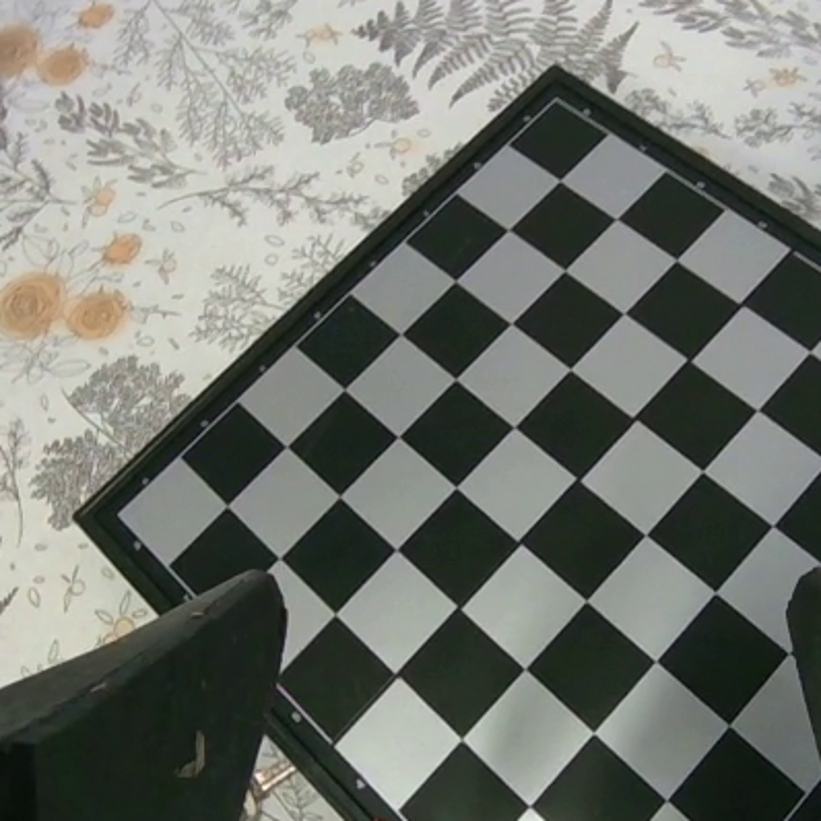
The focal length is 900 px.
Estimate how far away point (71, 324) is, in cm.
44.8
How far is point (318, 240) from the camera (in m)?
0.449
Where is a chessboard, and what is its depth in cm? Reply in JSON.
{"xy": [601, 407], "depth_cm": 37.8}
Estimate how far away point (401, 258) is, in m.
0.415
